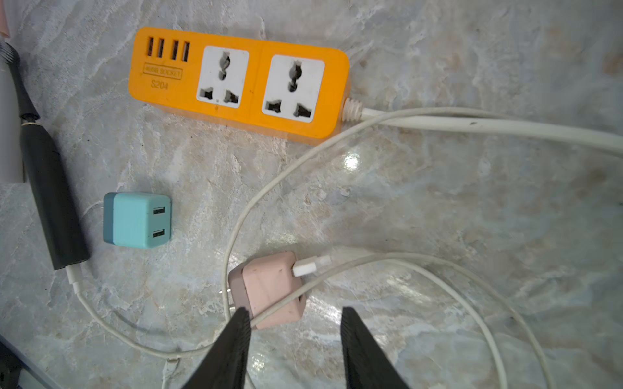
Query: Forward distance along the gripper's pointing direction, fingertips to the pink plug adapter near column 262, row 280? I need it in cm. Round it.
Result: 4 centimeters
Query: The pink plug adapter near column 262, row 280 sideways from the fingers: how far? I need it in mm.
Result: left 25 millimeters
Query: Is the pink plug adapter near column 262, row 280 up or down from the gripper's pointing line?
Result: down
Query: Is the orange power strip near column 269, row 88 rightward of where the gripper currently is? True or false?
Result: false
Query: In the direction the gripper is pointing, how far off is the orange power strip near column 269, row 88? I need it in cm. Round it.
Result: 9 centimeters
